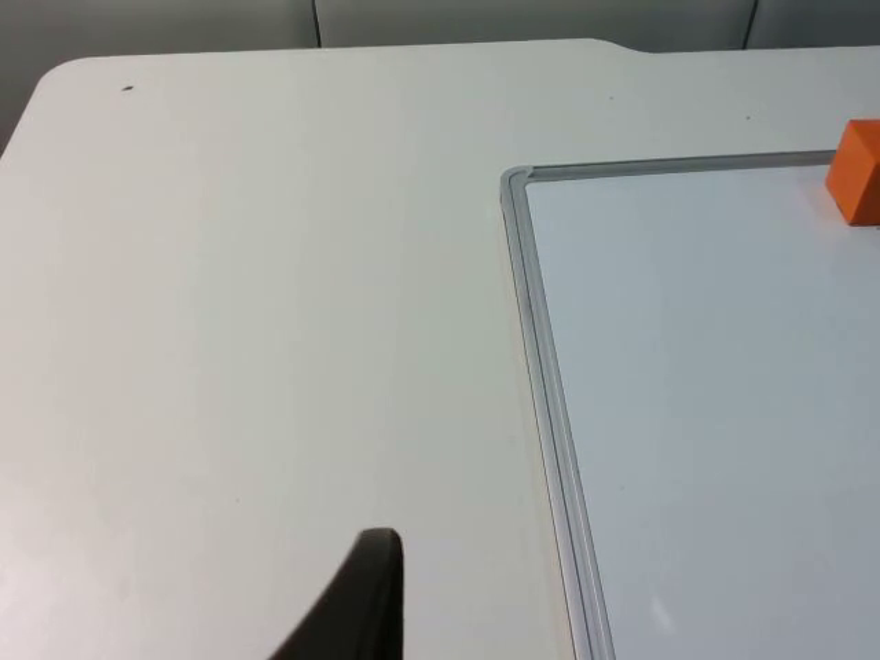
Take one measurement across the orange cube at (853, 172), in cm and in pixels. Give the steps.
Real span ≈ 6.7 cm
Endpoints: (853, 120), (853, 224)
Span in the image = 224 - 120 = 104 px
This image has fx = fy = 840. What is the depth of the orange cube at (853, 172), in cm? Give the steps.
Depth = focal length × real span / span in the image = 840 × 6.7 / 104 = 54.1 cm
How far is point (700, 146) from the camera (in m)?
0.633
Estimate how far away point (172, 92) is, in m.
0.689
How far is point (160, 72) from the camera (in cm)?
71.1
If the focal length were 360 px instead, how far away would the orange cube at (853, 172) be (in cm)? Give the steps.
Depth = focal length × real span / span in the image = 360 × 6.7 / 104 = 23.2 cm
